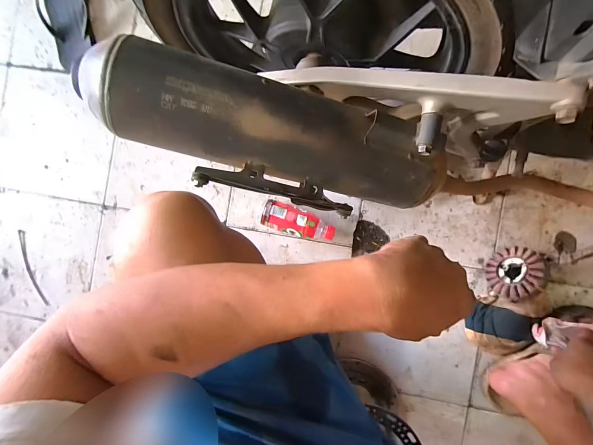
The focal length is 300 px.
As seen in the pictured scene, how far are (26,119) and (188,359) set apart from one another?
2.790 feet

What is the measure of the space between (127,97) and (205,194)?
0.397 m

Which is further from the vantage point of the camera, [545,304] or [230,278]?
[545,304]

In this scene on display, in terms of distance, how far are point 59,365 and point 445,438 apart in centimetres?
77.8

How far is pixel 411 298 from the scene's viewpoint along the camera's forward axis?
7.91 inches

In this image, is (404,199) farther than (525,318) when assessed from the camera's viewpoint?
No

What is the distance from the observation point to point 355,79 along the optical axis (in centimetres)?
35.7

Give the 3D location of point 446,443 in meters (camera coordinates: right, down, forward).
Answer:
(0.334, 0.492, 0.657)

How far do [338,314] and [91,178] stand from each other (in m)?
0.734

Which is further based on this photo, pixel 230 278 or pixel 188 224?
pixel 188 224

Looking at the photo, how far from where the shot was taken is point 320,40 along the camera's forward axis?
0.362 m

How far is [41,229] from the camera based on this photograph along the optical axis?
2.262 ft

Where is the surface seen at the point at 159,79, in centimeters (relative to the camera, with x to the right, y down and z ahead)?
(-13.4, -13.9, 28.8)

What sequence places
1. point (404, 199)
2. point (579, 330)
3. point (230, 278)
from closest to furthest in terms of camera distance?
point (230, 278) < point (404, 199) < point (579, 330)

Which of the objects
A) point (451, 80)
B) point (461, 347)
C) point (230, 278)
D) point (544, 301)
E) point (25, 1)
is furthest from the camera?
point (25, 1)

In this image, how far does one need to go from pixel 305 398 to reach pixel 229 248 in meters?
0.177

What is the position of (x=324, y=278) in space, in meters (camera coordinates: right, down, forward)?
(0.020, 0.040, 0.208)

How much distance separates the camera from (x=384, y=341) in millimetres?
666

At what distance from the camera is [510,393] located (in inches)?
21.62

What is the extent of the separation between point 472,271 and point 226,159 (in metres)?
0.592

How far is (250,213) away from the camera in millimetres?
681

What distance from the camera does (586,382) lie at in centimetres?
44.5

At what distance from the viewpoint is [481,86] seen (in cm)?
29.6
